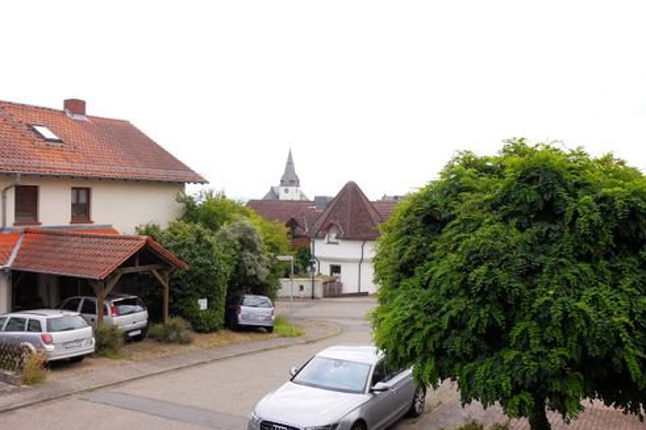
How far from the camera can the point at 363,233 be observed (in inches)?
1785

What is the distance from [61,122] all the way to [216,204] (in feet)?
23.8

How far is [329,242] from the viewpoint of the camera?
46.4m

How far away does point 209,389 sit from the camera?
45.6 feet

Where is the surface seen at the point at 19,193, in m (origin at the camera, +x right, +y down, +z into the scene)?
(-10.19, -0.71, 20.63)

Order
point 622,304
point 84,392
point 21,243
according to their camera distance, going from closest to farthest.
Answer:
point 622,304, point 84,392, point 21,243

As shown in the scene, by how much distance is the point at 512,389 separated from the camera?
20.7 ft

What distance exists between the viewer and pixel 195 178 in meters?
26.7

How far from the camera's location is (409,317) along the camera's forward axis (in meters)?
7.05

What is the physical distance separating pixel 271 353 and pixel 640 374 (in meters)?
14.4

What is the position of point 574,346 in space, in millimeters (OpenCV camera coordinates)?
(2459, 1287, 6039)

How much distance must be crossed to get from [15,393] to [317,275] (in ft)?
104

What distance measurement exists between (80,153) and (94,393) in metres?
12.9

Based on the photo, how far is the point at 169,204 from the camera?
85.7 feet

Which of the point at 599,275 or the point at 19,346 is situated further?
the point at 19,346

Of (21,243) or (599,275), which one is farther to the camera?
(21,243)

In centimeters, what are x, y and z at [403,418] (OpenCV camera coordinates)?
(157, 398, 1206)

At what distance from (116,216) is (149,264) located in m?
5.64

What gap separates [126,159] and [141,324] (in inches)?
352

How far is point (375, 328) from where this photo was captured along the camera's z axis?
26.5ft

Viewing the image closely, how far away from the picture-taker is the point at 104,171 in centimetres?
2307

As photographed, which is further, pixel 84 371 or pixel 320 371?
pixel 84 371

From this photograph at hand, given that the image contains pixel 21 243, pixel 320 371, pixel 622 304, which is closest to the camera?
pixel 622 304
